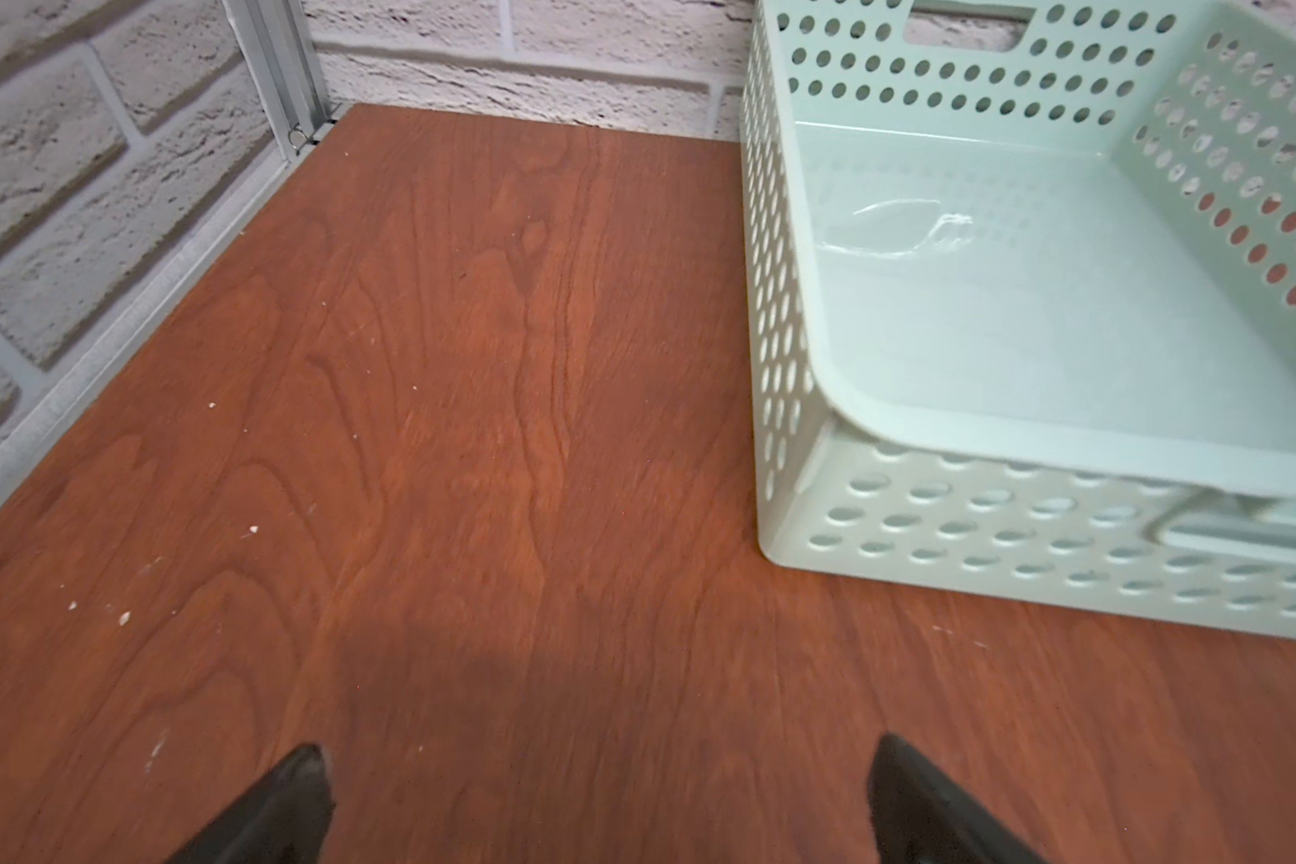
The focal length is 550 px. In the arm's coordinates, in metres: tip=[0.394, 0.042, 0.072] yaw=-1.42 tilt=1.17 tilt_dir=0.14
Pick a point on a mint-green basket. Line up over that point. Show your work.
Mint-green basket: at (1079, 238)
Spot straight below the gripper: (601, 811)
Error right in the picture ≈ 0.254 m
Error up in the picture ≈ 0.244 m
Picture right, in the arm's axes = (cos(yaw), sin(yaw)) = (cos(-1.42), sin(-1.42)) = (0.150, -0.989)
Picture up, in the arm's axes = (-sin(yaw), cos(yaw)) = (0.989, 0.150)
Move = error right × picture right + error up × picture up = 0.254 × (0.150, -0.989) + 0.244 × (0.989, 0.150) = (0.279, -0.215) m
Goal = tip + move = (0.394, 0.042) + (0.279, -0.215) = (0.673, -0.173) m
Length of the move = √(0.279² + (-0.215)²) = 0.352 m
Lined up already (within 0.02 m)? 0.352 ≥ 0.02, so no
